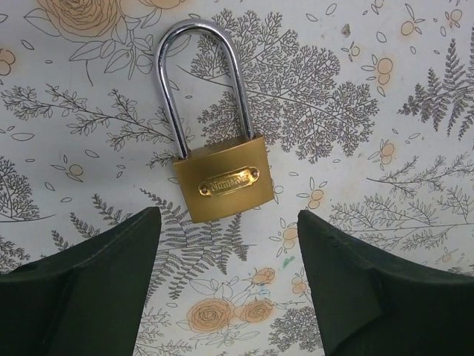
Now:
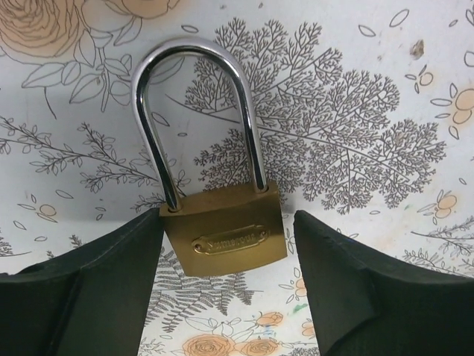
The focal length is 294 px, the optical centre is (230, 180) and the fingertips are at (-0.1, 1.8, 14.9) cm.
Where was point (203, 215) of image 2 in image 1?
[208, 159]
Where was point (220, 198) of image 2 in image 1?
[219, 147]
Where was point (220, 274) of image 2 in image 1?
[221, 217]
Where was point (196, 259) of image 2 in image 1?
[201, 201]
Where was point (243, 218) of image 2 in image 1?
[238, 160]
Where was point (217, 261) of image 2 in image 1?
[219, 202]
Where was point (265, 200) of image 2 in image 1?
[254, 143]
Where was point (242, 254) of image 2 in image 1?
[239, 194]
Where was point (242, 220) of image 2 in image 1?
[238, 162]
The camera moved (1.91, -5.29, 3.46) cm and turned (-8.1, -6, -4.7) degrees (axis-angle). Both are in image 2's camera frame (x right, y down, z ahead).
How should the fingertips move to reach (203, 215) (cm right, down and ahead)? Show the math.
Match in image 1: (208, 159)
Lens distortion: small
With the camera's turn undone = (208, 159) rotated by (8.1, 6, 4.7) degrees = (242, 116)
Disparity in y = 116 - 215 = -99 px
Pixels from centre = 116 - 180 = -64 px
Depth = (focal length * move down - pixels from centre * move ahead) / disparity = (294 * (-5.29) - (-64) * 3.46) / (-99) = (-1555.26 - (-221.44)) / (-99) = -1333.82 / (-99) = 13.5 cm
Right of the camera = (x - centre x) * depth / focal length = (203 - 230) * 13.5 / 294 = -1.2 cm
Down from the camera = (y - centre y) * depth / focal length = (215 - 180) * 13.5 / 294 = 1.6 cm
From the fingertips = (right, down, depth) - fingertips = (-1.2, 1.6, 13.5) - (-0.1, 1.8, 14.9) = (-1.1, -0.2, -1.4) cm
Between the fingers? maybe
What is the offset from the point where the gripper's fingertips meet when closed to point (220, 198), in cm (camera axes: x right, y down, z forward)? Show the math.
Match in image 1: (219, 147)
Lens distortion: small
With the camera's turn undone = (219, 147) rotated by (8.1, 6, 4.7) degrees = (255, 104)
Disparity in y = 104 - 198 = -94 px
Pixels from centre = 104 - 180 = -76 px
Depth = (focal length * move down - pixels from centre * move ahead) / disparity = (294 * (-5.29) - (-76) * 3.46) / (-94) = (-1555.26 - (-262.96)) / (-94) = -1292.3 / (-94) = 13.7 cm
Right of the camera = (x - centre x) * depth / focal length = (220 - 230) * 13.7 / 294 = -0.5 cm
Down from the camera = (y - centre y) * depth / focal length = (198 - 180) * 13.7 / 294 = 0.8 cm
From the fingertips = (right, down, depth) - fingertips = (-0.5, 0.8, 13.7) - (-0.1, 1.8, 14.9) = (-0.4, -1.0, -1.2) cm
Between the fingers? maybe
